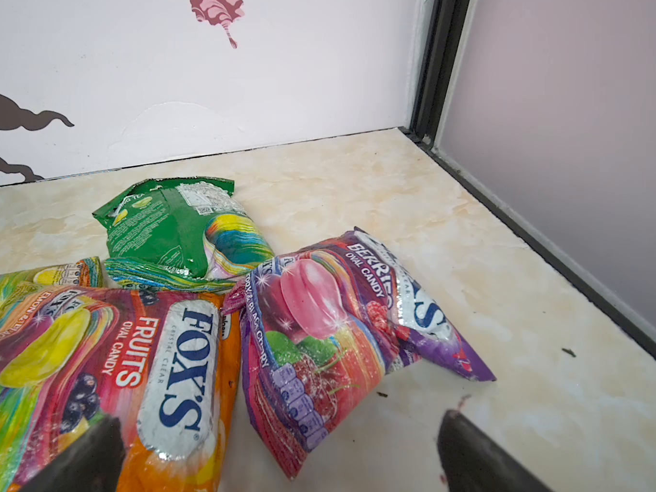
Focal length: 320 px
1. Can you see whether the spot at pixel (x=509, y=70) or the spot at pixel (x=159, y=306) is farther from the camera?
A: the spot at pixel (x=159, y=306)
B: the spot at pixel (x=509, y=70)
B
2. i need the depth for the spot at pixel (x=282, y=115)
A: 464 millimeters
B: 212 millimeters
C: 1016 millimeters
A
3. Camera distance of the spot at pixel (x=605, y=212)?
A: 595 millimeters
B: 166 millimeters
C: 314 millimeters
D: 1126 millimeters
C
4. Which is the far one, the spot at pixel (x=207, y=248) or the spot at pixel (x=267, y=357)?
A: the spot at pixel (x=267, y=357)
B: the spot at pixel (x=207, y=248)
B
